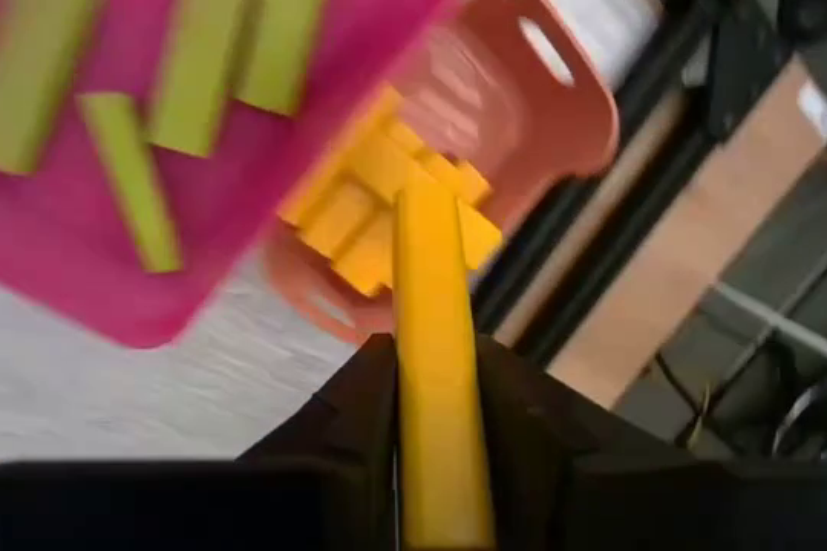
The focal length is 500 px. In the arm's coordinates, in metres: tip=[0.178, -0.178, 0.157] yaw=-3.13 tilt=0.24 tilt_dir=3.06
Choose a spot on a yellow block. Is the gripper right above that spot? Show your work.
Yellow block: pixel (435, 368)
Where the gripper would land: (331, 212)
Offset right in the image ≈ -0.007 m (measured in the arm's xy plane; from this camera angle, the point appears right of the landing spot)
Offset up in the image ≈ 0.014 m (measured in the arm's xy plane; from this camera angle, the point appears below the landing spot)
Image right, in the arm's axes = (cos(yaw), sin(yaw)) = (cos(-3.13), sin(-3.13)) = (-1.000, -0.012)
Image up, in the arm's axes = (-sin(yaw), cos(yaw)) = (0.012, -1.000)
Move = offset right * image right + offset up * image up = -0.007 * (-1.000, -0.012) + 0.014 * (0.012, -1.000) = (0.007, -0.014) m
New position = tip + move = (0.178, -0.178) + (0.007, -0.014) = (0.185, -0.192) m
Length of the move = sqrt(0.007^2 + (-0.014)^2) = 0.016 m
Lined up (within 0.02 m)? 0.016 < 0.02, so yes
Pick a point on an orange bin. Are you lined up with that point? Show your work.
Orange bin: pixel (533, 107)
Where the gripper would land: (331, 212)
Offset right in the image ≈ 0.109 m
Offset up in the image ≈ 0.043 m
Image right, in the arm's axes = (cos(yaw), sin(yaw)) = (cos(-3.13), sin(-3.13)) = (-1.000, -0.012)
Image up, in the arm's axes = (-sin(yaw), cos(yaw)) = (0.012, -1.000)
Move = offset right * image right + offset up * image up = 0.109 * (-1.000, -0.012) + 0.043 * (0.012, -1.000) = (-0.108, -0.044) m
New position = tip + move = (0.178, -0.178) + (-0.108, -0.044) = (0.070, -0.222) m
Length of the move = sqrt((-0.108)^2 + (-0.044)^2) = 0.117 m
Lined up (within 0.02 m)? 0.117 >= 0.02, so no
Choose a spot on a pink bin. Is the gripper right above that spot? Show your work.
Pink bin: pixel (74, 276)
Where the gripper would land: (331, 212)
Offset right in the image ≈ -0.109 m
Offset up in the image ≈ -0.019 m
Image right, in the arm's axes = (cos(yaw), sin(yaw)) = (cos(-3.13), sin(-3.13)) = (-1.000, -0.012)
Image up, in the arm's axes = (-sin(yaw), cos(yaw)) = (0.012, -1.000)
Move = offset right * image right + offset up * image up = -0.109 * (-1.000, -0.012) + (-0.019) * (0.012, -1.000) = (0.109, 0.020) m
New position = tip + move = (0.178, -0.178) + (0.109, 0.020) = (0.287, -0.158) m
Length of the move = sqrt(0.109^2 + 0.020^2) = 0.111 m
Lined up (within 0.02 m)? 0.111 >= 0.02, so no
